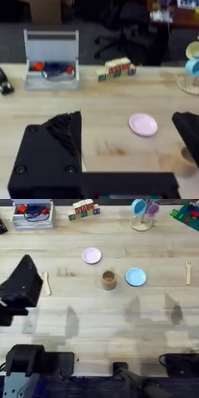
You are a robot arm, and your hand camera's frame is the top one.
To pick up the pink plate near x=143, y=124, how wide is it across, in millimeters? 79 mm
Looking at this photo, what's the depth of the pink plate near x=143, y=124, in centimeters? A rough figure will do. 58 cm
